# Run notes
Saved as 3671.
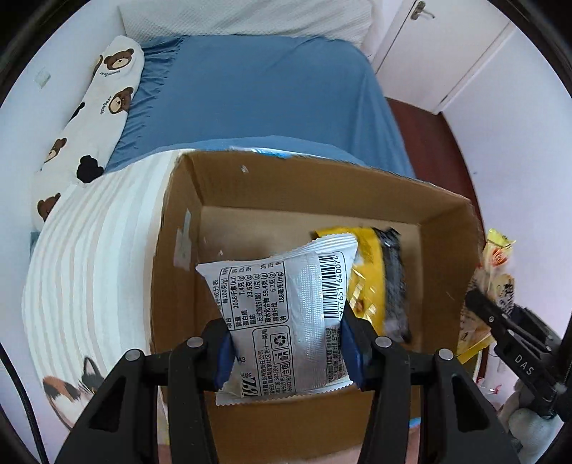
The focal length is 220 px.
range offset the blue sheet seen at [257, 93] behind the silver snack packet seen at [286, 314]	0.665 metres.
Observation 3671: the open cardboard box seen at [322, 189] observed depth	0.214 metres.
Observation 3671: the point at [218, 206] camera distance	0.239 metres.
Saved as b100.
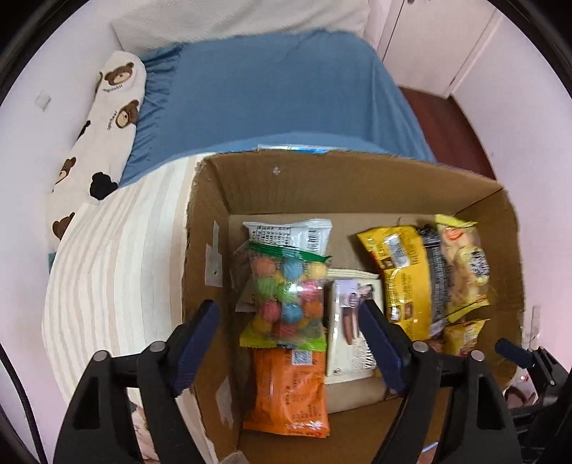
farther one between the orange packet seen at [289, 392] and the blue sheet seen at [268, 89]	The blue sheet.
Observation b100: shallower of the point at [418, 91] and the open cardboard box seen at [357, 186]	The open cardboard box seen at [357, 186].
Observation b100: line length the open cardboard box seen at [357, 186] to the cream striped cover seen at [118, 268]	0.285 metres.
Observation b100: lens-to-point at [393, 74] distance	1.274 metres.
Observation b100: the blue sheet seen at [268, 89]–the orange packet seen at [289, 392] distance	0.955 metres.
